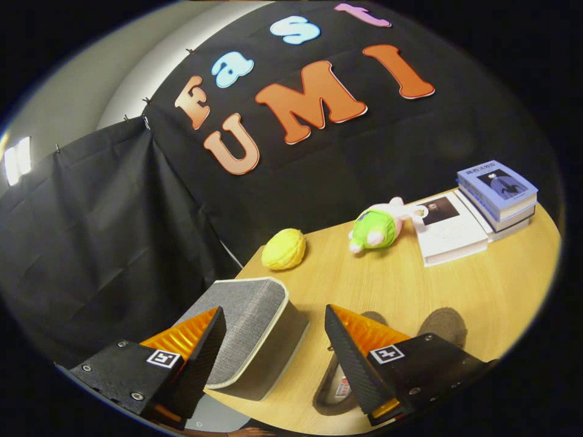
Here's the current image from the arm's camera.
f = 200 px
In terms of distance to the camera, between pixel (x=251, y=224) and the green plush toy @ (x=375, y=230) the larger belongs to pixel (x=251, y=224).
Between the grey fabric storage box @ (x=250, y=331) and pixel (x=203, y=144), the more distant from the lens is pixel (x=203, y=144).
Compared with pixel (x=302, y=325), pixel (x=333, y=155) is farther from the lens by 37.7 cm.
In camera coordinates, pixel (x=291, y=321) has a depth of 35.6 cm.
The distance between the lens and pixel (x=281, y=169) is 88.3 cm.
